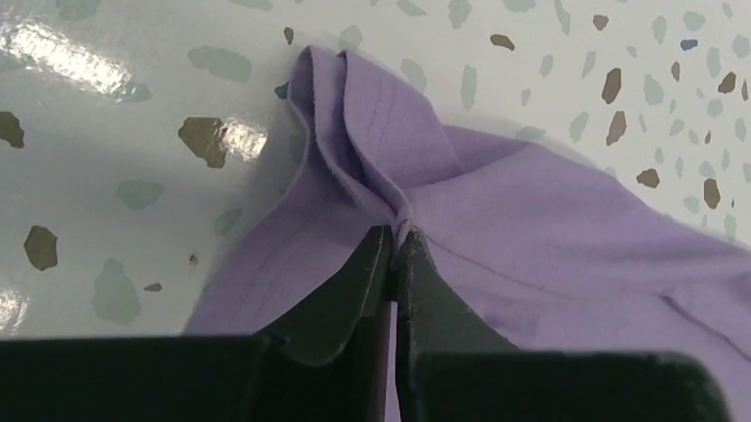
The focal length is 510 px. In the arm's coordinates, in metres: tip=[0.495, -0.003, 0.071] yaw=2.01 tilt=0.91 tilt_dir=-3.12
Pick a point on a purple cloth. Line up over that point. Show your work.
Purple cloth: at (566, 263)
Going straight down, the gripper lands at: (338, 216)
Gap right in the image ≈ 0.117 m
Gap up in the image ≈ -0.032 m
Image right, in the arm's axes = (cos(yaw), sin(yaw)) = (cos(2.01), sin(2.01)) = (-0.425, 0.905)
Image up, in the arm's axes = (-sin(yaw), cos(yaw)) = (-0.905, -0.425)
Move = gap right × image right + gap up × image up = 0.117 × (-0.425, 0.905) + (-0.032) × (-0.905, -0.425) = (-0.021, 0.119) m
Goal = tip + move = (0.495, -0.003) + (-0.021, 0.119) = (0.474, 0.116) m
Distance to move = √((-0.021)² + 0.119²) = 0.121 m
Lined up already (within 0.02 m)? 0.121 ≥ 0.02, so no
